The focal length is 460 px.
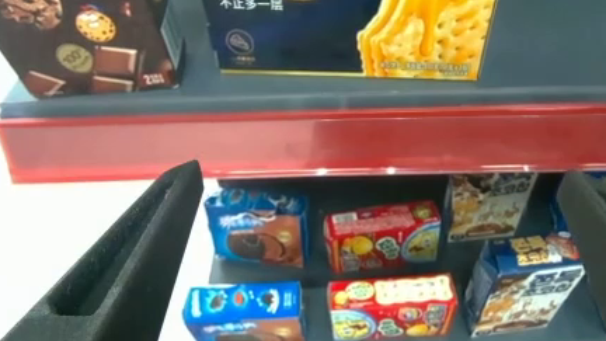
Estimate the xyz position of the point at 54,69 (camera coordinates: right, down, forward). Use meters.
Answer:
(-0.140, -0.056, 0.276)

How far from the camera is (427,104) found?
0.868ft

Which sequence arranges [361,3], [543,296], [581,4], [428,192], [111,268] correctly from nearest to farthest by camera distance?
[111,268] → [361,3] → [581,4] → [543,296] → [428,192]

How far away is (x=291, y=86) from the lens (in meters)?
0.278

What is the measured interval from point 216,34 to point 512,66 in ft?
0.579

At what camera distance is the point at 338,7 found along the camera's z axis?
252 millimetres

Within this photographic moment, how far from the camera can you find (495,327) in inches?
20.91

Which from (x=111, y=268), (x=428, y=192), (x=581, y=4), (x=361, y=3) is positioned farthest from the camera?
(x=428, y=192)

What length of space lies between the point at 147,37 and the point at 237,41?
4.8 centimetres

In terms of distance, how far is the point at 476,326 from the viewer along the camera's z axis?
52.7 cm

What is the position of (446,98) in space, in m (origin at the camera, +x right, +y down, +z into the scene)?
(0.083, -0.041, 0.262)

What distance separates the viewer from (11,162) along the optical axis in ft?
0.955

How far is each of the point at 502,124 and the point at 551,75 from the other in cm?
4.4

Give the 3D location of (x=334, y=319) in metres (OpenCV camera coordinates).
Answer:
(0.037, 0.171, 0.516)

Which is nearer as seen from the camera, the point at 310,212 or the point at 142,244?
the point at 142,244

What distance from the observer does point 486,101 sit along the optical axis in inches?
10.22

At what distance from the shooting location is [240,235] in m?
0.612

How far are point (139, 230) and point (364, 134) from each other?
0.183m

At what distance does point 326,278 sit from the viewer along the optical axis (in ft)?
2.040

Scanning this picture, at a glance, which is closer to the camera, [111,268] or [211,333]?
[111,268]

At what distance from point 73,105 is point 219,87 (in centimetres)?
8.5

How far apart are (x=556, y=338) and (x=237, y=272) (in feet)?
1.387

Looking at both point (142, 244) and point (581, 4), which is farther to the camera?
point (581, 4)
